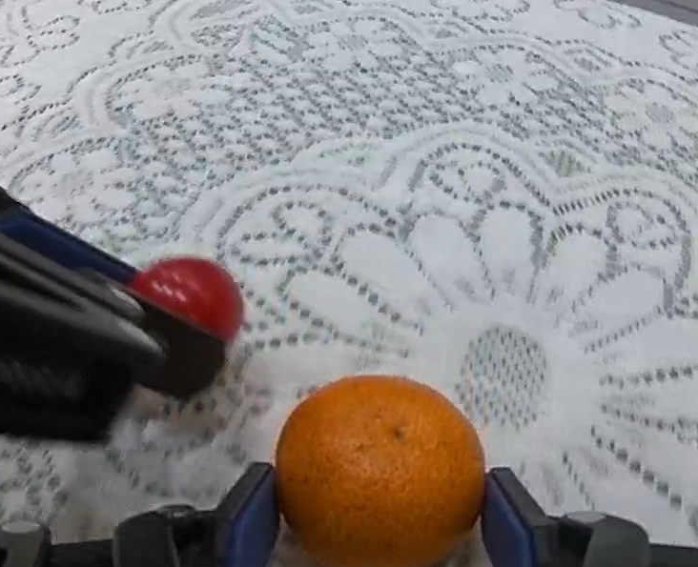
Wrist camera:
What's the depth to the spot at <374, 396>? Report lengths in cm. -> It's about 14.6cm away.
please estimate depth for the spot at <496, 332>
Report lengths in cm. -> Around 21.8cm.
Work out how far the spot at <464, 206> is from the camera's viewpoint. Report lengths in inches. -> The spot at <464, 206> sits about 10.2in away.
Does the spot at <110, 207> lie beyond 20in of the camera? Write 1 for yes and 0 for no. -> 0
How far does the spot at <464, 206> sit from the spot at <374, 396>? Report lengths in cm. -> I get 13.0cm.
